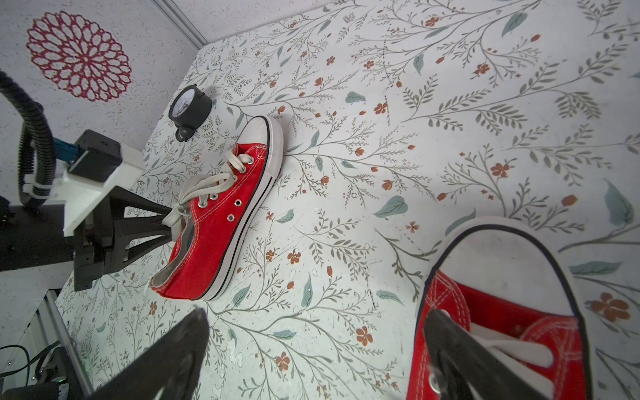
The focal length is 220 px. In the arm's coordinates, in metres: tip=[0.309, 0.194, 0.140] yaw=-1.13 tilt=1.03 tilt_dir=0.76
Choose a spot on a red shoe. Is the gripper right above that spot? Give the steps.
Red shoe: at (210, 218)
Spot straight below the gripper: (386, 324)
Gap right in the image ~ -0.179 m
Gap up in the image ~ 0.102 m
Image right, in the arm's axes = (cos(yaw), sin(yaw)) = (cos(-1.13), sin(-1.13)) = (0.427, -0.904)
Image up, in the arm's axes = (-sin(yaw), cos(yaw)) = (0.904, 0.427)
Move = gap right * image right + gap up * image up = -0.179 * (0.427, -0.904) + 0.102 * (0.904, 0.427) = (0.016, 0.205) m
Goal = tip + move = (0.309, 0.194) + (0.016, 0.205) = (0.325, 0.399) m
Length of the move = sqrt(0.016**2 + 0.205**2) = 0.206 m
Lined up (within 0.02 m)? 0.206 >= 0.02, so no
